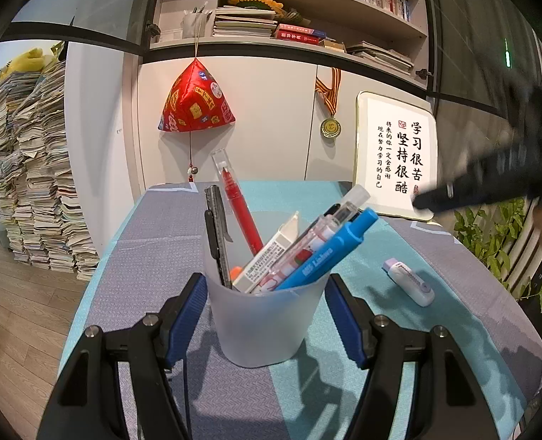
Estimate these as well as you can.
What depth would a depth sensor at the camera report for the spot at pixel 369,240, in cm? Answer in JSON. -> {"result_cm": 29.1}
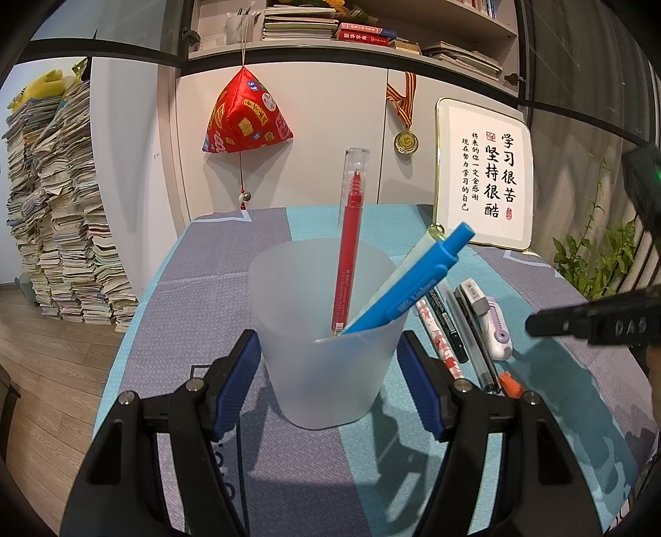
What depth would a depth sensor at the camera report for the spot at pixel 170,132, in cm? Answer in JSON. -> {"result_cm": 45.6}
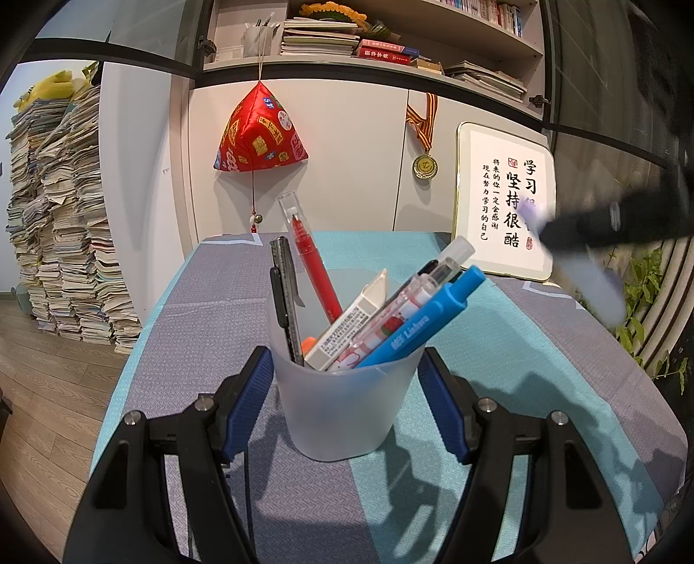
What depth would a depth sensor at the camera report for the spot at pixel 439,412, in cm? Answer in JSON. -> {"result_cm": 8.5}
